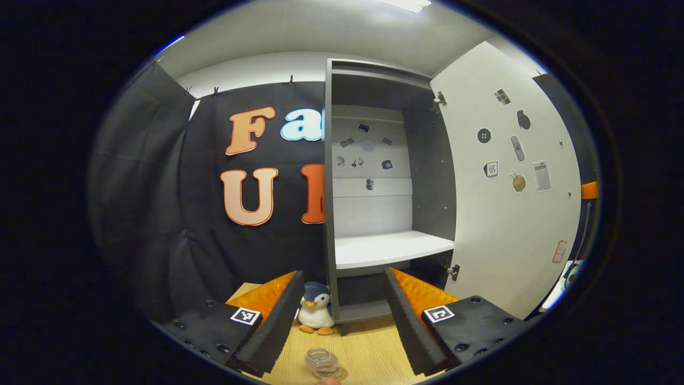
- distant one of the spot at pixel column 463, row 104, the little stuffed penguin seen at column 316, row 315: the little stuffed penguin seen at column 316, row 315
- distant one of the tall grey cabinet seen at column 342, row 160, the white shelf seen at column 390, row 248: the tall grey cabinet
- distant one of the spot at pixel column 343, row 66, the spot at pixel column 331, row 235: the spot at pixel column 343, row 66
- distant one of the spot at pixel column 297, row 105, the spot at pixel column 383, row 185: the spot at pixel column 297, row 105
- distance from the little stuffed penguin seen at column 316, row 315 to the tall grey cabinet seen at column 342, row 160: 24.7 inches
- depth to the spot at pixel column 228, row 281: 28.4 inches
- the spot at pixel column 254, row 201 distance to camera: 28.7 inches
